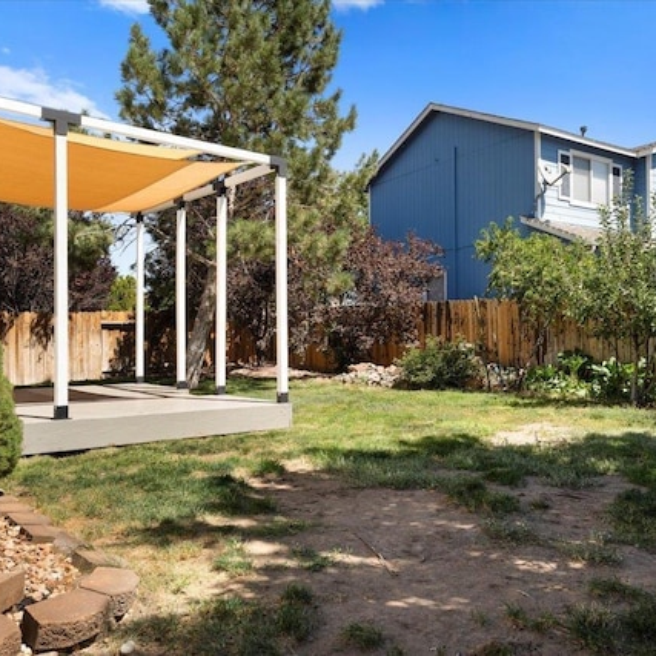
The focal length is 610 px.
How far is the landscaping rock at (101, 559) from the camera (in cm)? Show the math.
Opposite edges: (70, 556), (125, 567)
True span ≈ 26.5 cm
Span in the image = √((125 − 70)² + (567 − 556)²) = 56 px
Distance = focal length × true span / span in the image = 610 × 26.5 / 56 = 288.7 cm
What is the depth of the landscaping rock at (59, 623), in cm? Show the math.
Opposite edges: (22, 635), (108, 606)
True span ≈ 34.2 cm
Span in the image = √((108 − 22)² + (635 − 606)²) = 91 px
Distance = focal length × true span / span in the image = 610 × 34.2 / 91 = 229.3 cm
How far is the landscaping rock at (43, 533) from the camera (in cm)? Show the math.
Opposite edges: (23, 533), (61, 533)
True span ≈ 19.9 cm
Span in the image = 61 − 23 = 38 px
Distance = focal length × true span / span in the image = 610 × 19.9 / 38 = 319.4 cm
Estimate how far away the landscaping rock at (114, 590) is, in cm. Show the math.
Opposite edges: (85, 574), (127, 614)
True span ≈ 24.0 cm
Span in the image = √((127 − 85)² + (614 − 574)²) = 58 px
Distance = focal length × true span / span in the image = 610 × 24.0 / 58 = 252.4 cm
